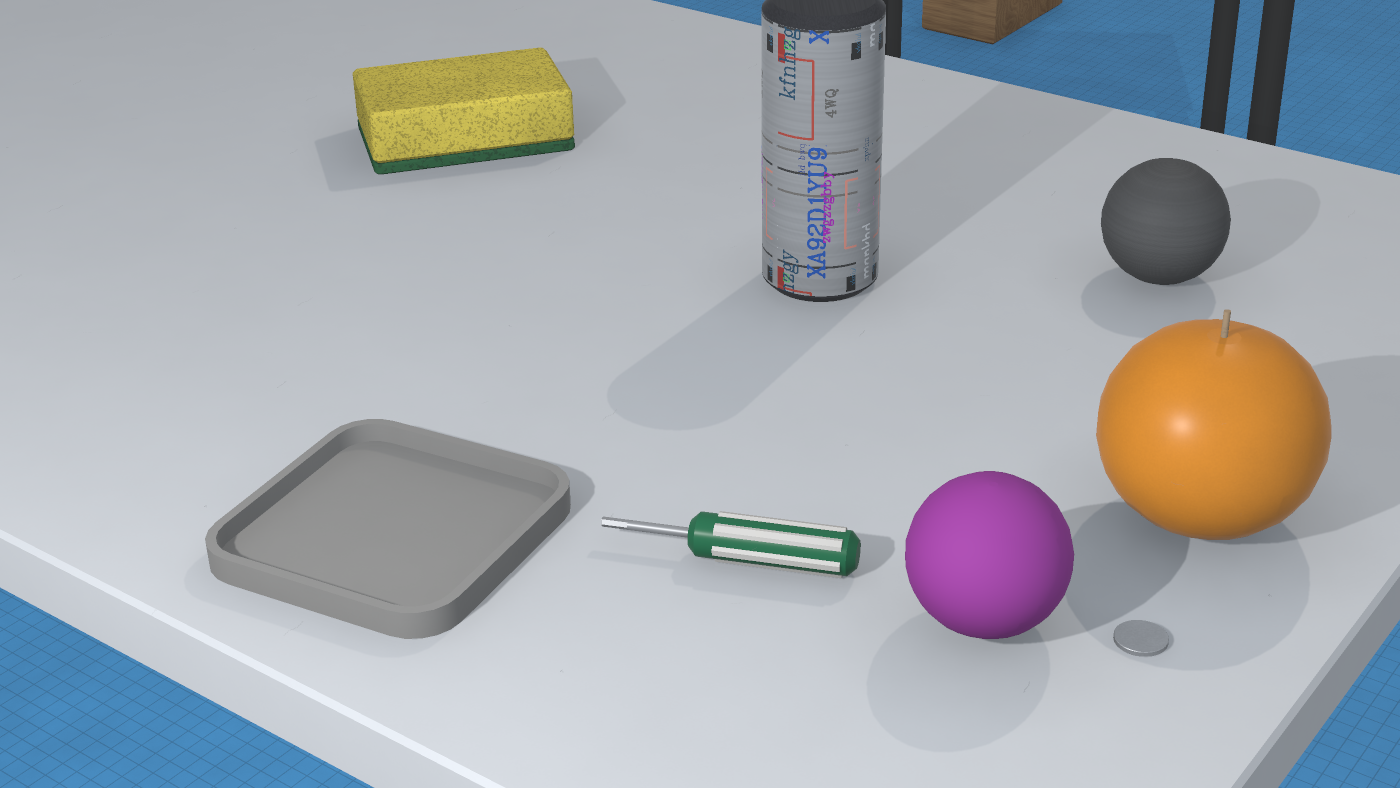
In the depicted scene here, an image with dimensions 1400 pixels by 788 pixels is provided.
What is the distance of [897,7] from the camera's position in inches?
92.41

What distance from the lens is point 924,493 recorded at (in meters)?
0.775

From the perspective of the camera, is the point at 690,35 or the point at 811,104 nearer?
the point at 811,104

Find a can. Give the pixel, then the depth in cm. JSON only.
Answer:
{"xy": [822, 145], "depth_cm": 87.0}

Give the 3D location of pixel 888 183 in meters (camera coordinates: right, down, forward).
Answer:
(0.095, -0.106, 1.022)

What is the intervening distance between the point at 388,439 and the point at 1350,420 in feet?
1.263

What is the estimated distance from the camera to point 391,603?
0.715 m

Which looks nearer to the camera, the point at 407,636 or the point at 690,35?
the point at 407,636

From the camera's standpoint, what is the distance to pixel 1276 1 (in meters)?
1.899

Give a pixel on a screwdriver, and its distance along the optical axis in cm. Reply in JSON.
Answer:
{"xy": [762, 542], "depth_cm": 72.5}

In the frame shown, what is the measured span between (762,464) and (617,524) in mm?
78

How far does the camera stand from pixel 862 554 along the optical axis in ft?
2.431

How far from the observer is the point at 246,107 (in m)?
1.125

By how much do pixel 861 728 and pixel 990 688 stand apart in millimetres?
48

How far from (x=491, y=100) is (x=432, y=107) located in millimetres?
30

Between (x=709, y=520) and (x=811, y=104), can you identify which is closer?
(x=709, y=520)

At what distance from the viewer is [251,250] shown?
3.177 feet

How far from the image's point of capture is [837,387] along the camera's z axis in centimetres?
84.6

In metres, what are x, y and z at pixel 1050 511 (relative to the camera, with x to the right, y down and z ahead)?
(0.116, 0.039, 0.674)
